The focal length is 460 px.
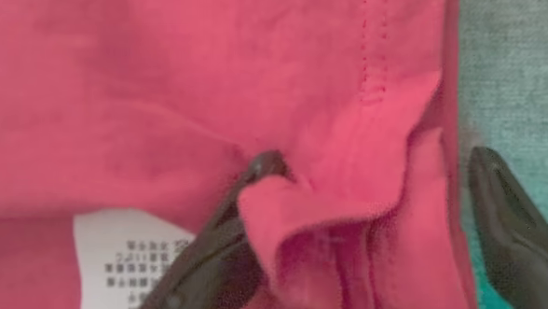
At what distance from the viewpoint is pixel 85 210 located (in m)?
0.102

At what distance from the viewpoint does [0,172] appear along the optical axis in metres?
0.105

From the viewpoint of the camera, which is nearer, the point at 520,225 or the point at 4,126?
the point at 520,225

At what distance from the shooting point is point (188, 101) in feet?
0.356

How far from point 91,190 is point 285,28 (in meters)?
0.052

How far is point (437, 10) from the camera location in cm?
9.1

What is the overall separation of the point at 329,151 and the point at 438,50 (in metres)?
0.031

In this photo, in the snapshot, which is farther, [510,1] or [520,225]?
[510,1]

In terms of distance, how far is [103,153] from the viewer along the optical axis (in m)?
0.102

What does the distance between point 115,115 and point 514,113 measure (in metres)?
0.087

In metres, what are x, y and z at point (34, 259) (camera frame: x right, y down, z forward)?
(-0.050, 0.022, 0.110)

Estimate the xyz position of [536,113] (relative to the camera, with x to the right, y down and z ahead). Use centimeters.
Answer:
(5.8, -0.9, 9.3)

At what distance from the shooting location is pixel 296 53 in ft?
0.331

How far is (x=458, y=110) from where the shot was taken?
0.097m

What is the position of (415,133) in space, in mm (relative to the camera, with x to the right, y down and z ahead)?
(28, -4, 89)

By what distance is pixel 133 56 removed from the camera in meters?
0.111

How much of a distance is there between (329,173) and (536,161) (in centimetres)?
4.5

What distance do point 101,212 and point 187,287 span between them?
0.036 metres

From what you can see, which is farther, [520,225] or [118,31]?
[118,31]

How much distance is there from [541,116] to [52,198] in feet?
0.341

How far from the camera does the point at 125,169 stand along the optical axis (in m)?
0.102
